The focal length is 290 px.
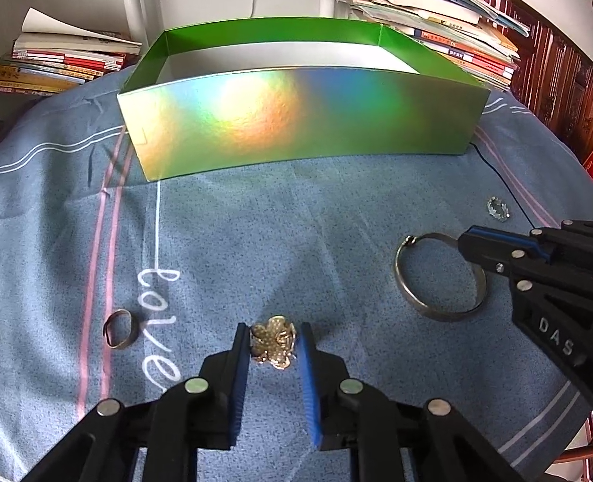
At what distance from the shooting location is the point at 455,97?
179 millimetres

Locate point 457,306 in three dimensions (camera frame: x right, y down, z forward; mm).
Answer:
(92, 35, 144)

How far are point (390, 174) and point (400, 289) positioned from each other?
0.095m

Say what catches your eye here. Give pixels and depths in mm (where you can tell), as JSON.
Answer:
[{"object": "shiny green open box", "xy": [299, 117], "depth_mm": 176}, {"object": "small brown ring", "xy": [119, 330]}, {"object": "blue striped cloth", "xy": [35, 251], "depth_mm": 145}]

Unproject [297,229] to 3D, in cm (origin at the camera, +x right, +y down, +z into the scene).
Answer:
(0.1, -0.7, 16.9)

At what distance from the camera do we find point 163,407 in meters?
0.060

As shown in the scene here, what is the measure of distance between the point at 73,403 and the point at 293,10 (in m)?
0.666

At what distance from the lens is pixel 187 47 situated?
0.877 ft

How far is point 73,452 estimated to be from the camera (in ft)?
0.129

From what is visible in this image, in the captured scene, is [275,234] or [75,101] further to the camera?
[75,101]

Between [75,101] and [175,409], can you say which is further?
[75,101]

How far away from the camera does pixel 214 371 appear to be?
0.268 feet

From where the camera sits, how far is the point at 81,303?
0.128m

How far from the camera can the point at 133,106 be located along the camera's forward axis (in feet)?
0.452

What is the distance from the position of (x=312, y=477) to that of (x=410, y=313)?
0.094m

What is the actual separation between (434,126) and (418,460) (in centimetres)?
22.2

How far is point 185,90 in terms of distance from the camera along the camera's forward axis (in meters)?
0.140

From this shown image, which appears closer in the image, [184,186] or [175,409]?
[175,409]
